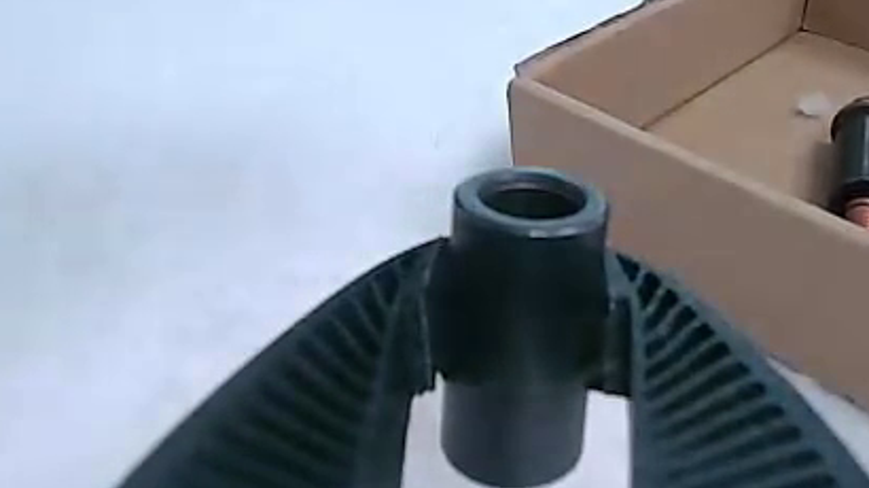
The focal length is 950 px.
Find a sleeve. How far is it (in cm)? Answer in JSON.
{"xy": [526, 308], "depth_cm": 11.4}
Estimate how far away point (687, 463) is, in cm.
8.9
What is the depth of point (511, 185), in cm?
12.7
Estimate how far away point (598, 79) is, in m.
0.280
